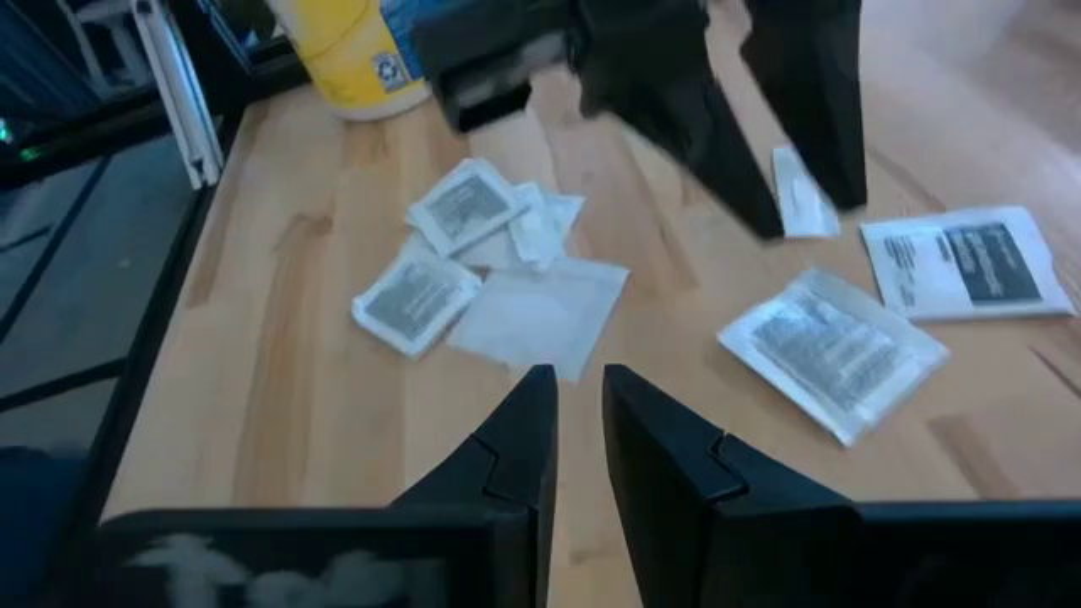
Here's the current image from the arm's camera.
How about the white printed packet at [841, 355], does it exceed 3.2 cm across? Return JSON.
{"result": true}
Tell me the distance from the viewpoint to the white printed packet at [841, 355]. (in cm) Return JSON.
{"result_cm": 19.3}
